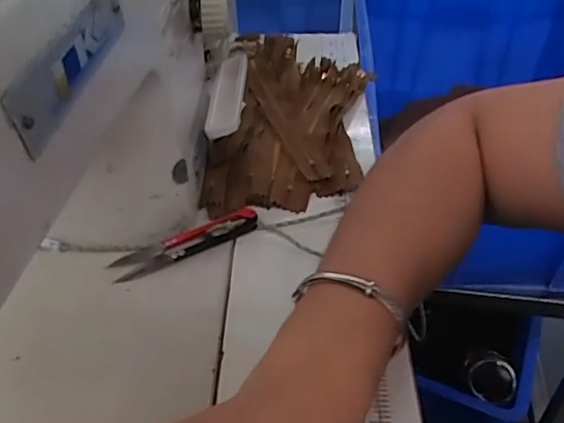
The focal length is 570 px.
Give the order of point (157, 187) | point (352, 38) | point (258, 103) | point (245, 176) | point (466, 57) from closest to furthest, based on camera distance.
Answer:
point (157, 187), point (245, 176), point (258, 103), point (352, 38), point (466, 57)

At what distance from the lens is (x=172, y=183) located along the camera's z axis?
0.38 meters

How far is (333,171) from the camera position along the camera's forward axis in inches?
17.82

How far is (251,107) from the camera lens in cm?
50.7

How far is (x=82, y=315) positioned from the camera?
35.8 cm

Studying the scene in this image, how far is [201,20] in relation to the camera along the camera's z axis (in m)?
0.39

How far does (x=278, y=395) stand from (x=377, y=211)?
0.13 meters

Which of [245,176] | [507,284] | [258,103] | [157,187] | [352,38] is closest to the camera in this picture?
[157,187]

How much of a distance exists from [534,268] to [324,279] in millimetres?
487

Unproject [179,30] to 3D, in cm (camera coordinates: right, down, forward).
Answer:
(-6.7, -11.8, 37.0)

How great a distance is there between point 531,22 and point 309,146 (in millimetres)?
667

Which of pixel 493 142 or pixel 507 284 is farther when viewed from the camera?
pixel 507 284

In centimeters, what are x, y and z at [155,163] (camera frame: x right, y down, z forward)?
(-8.1, -3.0, 36.2)

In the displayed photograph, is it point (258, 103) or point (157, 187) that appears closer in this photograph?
point (157, 187)

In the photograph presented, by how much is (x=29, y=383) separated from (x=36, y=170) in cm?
18.8

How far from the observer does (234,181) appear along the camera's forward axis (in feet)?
1.40

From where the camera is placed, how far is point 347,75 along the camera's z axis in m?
0.57

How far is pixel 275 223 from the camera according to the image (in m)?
0.41

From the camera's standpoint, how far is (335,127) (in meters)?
0.49

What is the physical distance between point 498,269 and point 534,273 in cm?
4.3

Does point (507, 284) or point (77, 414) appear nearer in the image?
point (77, 414)

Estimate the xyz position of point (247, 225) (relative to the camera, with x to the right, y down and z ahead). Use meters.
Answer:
(-0.025, 0.010, 0.406)

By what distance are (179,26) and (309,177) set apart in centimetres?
15.0
